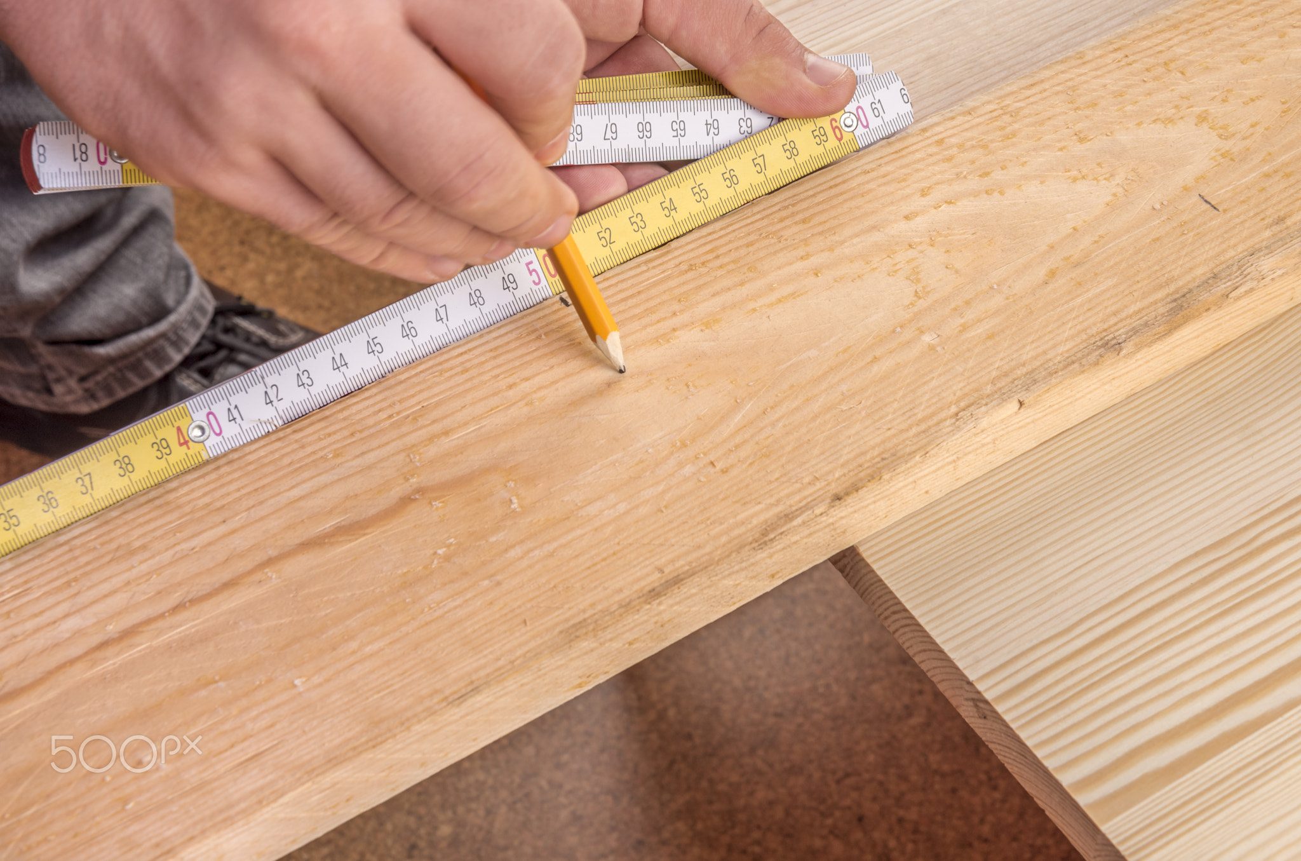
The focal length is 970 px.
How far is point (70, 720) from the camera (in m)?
0.239
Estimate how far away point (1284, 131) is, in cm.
28.3
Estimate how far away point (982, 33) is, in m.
0.315
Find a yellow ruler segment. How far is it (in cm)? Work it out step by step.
Location: (707, 190)
Edges: (579, 250), (839, 130)
Apparent span = √((839 - 579)² + (250 - 130)²) = 286 px
Actual span ≈ 8.5 cm
Distance from the camera = focal length × actual span / apparent span = 970 × 8.5 / 286 = 28.8 cm
